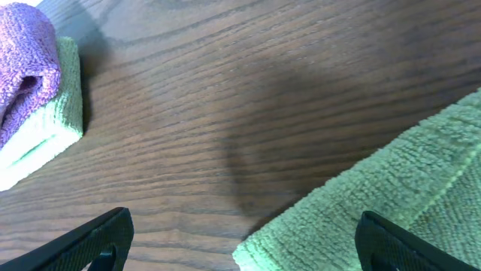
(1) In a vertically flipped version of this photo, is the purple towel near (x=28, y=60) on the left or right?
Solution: left
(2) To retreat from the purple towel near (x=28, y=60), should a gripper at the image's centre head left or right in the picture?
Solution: right
